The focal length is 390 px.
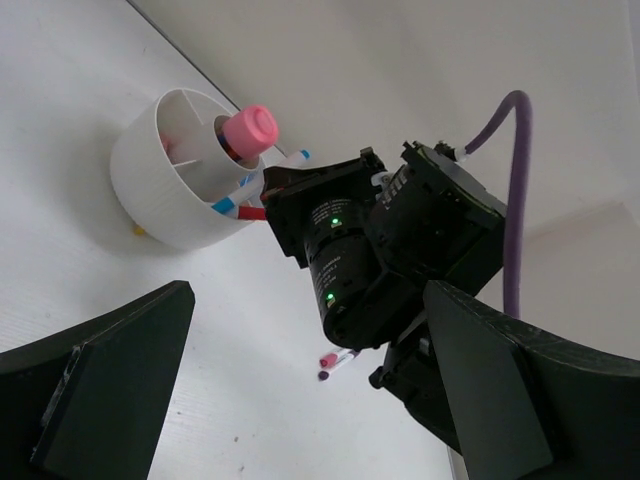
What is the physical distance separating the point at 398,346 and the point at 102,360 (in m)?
0.169

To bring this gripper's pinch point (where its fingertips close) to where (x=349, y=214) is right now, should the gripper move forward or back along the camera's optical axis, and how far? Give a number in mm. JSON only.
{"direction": "forward", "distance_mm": 117}

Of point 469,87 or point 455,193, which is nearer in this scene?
point 455,193

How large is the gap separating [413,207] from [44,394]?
6.70 inches

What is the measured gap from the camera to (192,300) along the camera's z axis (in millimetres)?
153

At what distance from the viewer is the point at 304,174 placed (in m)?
0.309

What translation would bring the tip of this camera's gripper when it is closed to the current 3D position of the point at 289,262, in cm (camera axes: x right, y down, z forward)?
(-4.3, 0.8, 42.5)

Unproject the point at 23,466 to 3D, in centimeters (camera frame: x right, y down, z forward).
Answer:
(-5.4, 4.0, 7.0)

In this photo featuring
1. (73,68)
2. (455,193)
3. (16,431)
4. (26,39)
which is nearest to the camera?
(16,431)

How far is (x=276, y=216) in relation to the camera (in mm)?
304

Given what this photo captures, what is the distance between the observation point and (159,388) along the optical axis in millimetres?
120

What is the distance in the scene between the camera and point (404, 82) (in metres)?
0.656

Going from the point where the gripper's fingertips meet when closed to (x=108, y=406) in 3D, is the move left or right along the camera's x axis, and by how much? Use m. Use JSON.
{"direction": "left", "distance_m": 0.045}

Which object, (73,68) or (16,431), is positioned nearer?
(16,431)

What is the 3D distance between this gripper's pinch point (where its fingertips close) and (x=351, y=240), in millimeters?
101

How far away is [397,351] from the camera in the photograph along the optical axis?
0.226 m

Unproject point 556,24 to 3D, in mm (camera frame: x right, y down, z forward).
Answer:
(350, -331, 580)

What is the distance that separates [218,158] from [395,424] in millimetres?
516

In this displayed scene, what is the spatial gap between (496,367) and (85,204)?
364 mm

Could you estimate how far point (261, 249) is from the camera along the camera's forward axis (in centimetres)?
53.2

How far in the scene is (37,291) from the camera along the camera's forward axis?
286 mm

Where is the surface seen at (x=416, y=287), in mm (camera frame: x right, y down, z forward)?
(51, 23, 215)

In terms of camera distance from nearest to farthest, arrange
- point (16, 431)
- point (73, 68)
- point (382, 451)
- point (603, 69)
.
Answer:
point (16, 431) → point (73, 68) → point (382, 451) → point (603, 69)

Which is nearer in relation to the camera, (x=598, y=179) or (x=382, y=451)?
(x=382, y=451)

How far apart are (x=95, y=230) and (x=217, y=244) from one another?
0.468 ft

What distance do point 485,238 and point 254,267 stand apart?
34.9 centimetres

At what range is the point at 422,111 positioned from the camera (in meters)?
0.699
